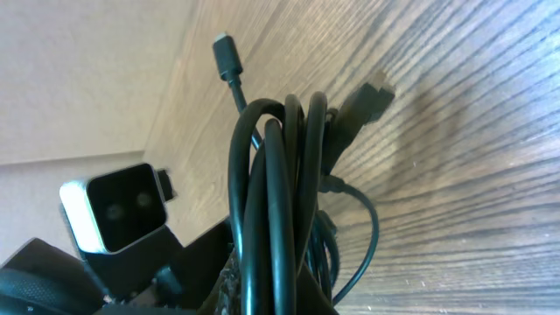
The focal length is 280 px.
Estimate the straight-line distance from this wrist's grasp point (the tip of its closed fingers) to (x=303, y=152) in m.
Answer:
0.038

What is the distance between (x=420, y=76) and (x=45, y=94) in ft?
2.041

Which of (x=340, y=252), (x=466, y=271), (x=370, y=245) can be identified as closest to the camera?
(x=466, y=271)

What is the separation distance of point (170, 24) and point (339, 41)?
34.7cm

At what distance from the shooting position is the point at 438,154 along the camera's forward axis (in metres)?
0.183

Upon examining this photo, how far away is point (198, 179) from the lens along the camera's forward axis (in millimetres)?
533

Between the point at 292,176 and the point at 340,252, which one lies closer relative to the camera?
the point at 292,176

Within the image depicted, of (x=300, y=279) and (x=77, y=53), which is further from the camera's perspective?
(x=77, y=53)

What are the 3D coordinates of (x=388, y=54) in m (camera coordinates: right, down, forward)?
(0.079, -0.072, 0.199)

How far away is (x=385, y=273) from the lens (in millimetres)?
230

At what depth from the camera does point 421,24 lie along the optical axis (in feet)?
0.589

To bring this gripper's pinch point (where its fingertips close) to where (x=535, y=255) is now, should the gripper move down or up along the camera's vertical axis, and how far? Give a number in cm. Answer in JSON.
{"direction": "down", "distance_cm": 1.9}

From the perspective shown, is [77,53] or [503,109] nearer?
[503,109]

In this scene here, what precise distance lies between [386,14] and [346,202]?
0.496ft

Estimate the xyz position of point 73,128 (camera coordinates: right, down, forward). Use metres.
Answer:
(-0.468, -0.064, 0.646)

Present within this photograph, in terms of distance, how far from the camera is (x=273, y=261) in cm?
6.0

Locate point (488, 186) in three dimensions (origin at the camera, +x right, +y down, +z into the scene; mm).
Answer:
(123, 18, 164)

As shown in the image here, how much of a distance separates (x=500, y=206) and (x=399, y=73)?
102mm

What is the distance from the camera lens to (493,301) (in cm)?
17.0

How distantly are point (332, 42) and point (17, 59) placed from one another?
0.487 metres

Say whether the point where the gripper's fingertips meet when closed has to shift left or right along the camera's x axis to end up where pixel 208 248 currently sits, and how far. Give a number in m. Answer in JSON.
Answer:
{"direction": "left", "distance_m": 0.043}

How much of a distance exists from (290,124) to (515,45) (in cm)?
14.0

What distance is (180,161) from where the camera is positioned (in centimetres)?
59.8

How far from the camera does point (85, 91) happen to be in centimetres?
54.4

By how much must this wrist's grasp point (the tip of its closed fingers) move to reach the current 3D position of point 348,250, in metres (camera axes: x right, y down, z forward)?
(0.065, 0.051, 0.162)

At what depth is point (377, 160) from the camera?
8.65 inches

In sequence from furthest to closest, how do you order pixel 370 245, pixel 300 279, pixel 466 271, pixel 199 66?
pixel 199 66 > pixel 370 245 > pixel 466 271 > pixel 300 279
